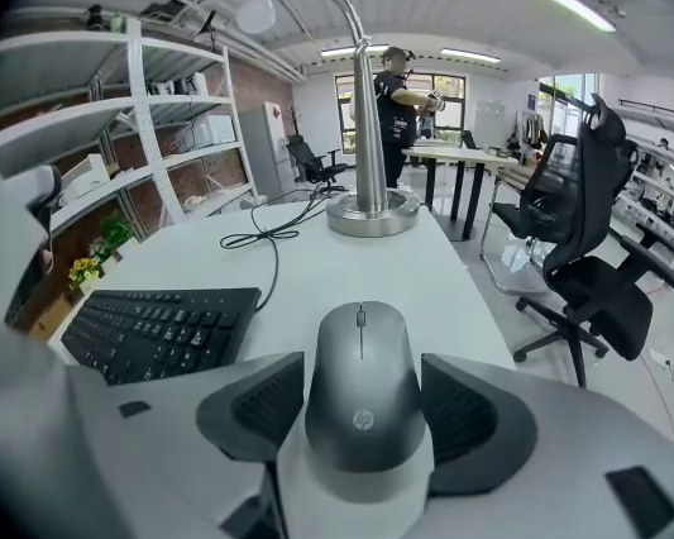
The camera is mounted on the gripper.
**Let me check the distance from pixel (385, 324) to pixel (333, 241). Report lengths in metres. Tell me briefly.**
Roughly 0.183 m.

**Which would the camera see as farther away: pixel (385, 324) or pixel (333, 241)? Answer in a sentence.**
I think pixel (333, 241).

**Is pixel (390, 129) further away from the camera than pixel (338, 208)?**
Yes.

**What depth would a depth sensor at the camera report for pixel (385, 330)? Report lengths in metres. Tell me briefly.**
0.099 m, roughly.

